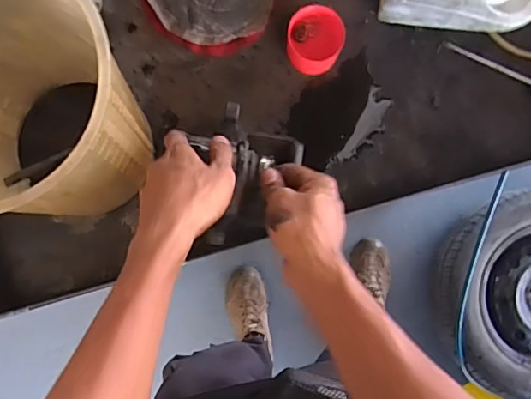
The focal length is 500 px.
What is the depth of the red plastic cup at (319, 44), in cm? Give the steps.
Edge pixels: (316, 4), (316, 76)
Real size ≈ 9.0 cm
Size in pixels = 76 - 4 = 72 px
Depth = focal length × real size / size in pixels = 500 × 9.0 / 72 = 62.5 cm
